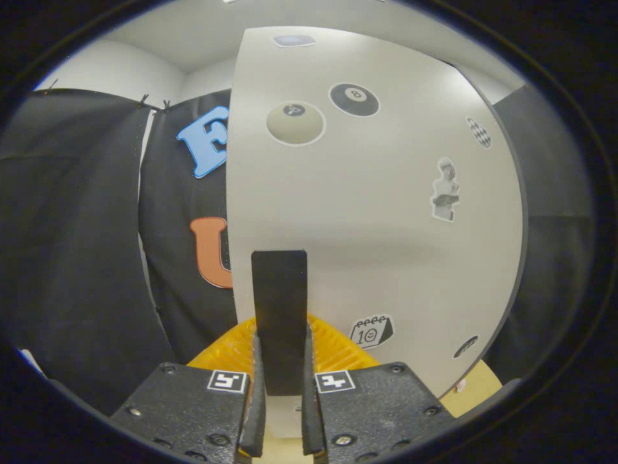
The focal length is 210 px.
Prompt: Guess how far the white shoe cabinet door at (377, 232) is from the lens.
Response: 16.3 centimetres

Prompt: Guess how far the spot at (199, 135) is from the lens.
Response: 76.7 centimetres

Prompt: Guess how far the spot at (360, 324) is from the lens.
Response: 16.5 centimetres

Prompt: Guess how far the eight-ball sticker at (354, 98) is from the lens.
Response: 16.0 centimetres

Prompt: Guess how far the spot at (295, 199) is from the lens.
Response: 15.2 centimetres

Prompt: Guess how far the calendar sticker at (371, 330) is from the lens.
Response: 16.7 centimetres

